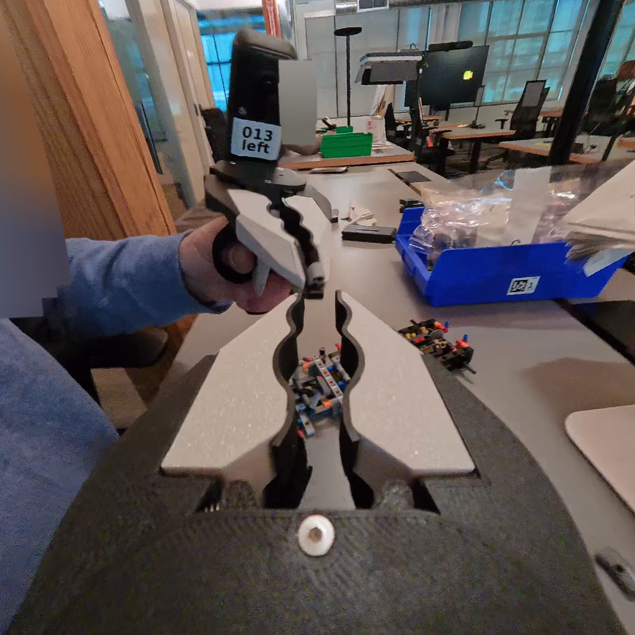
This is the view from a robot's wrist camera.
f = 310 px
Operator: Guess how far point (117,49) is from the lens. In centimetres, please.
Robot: 332.9 cm
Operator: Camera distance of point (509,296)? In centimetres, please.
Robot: 48.0 cm
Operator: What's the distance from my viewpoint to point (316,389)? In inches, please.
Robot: 12.5 in
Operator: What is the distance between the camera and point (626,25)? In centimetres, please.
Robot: 493.2 cm
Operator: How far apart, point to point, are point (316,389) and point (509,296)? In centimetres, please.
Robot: 36.0 cm
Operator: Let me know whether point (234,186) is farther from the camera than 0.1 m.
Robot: Yes
